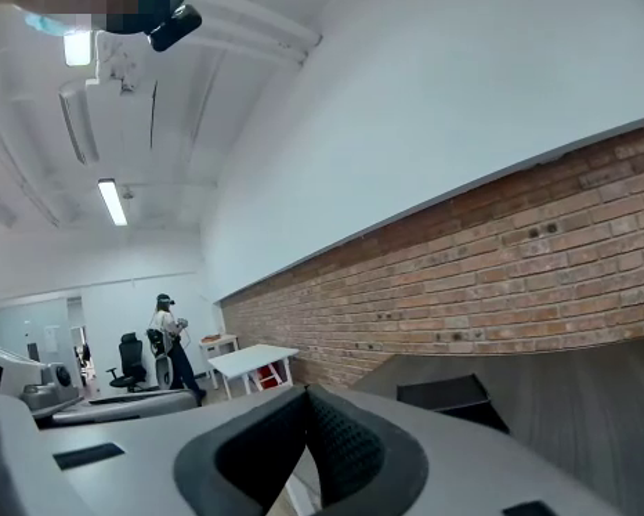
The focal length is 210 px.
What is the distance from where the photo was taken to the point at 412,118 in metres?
0.757

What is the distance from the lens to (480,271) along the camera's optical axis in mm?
726

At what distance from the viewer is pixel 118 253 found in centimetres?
279.6

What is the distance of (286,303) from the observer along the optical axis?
1.797 metres

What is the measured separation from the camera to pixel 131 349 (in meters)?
2.380

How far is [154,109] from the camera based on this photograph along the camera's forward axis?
4.506 feet

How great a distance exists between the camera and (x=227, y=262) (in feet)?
8.445

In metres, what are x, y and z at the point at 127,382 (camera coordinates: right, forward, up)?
(-2.724, 1.923, -1.682)

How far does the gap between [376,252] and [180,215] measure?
3688 mm

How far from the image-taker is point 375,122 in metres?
0.888

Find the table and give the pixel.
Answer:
(623,408)

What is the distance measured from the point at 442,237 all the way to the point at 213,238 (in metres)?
3.146

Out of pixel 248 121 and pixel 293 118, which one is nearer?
pixel 293 118

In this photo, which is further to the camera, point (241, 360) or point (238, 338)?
point (238, 338)

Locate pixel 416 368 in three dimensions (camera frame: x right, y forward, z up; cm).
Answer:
(41.0, 77.5, -46.3)

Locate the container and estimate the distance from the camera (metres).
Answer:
[448, 393], 0.443 metres

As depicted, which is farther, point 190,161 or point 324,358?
point 190,161

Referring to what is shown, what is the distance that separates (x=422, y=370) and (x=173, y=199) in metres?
3.743

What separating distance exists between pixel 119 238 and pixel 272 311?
3435mm
